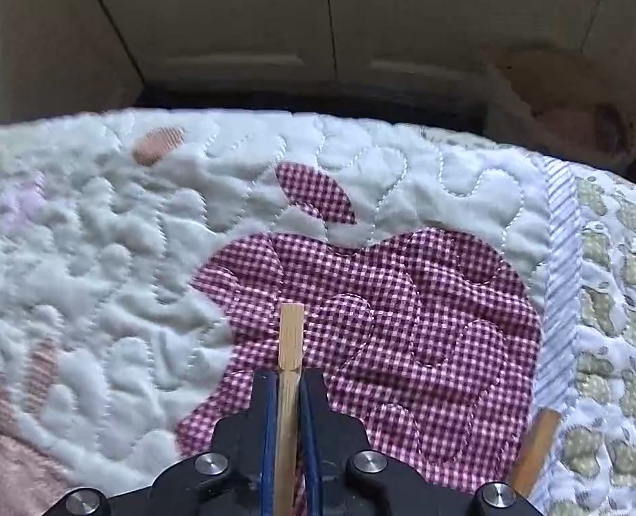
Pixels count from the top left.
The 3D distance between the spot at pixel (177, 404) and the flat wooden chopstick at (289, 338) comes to 49 mm.
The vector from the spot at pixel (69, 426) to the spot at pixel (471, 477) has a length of 147 mm.
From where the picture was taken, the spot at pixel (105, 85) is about 741 mm away.
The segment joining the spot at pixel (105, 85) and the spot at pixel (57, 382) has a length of 810 mm.
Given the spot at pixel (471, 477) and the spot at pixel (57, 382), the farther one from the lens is the spot at pixel (57, 382).
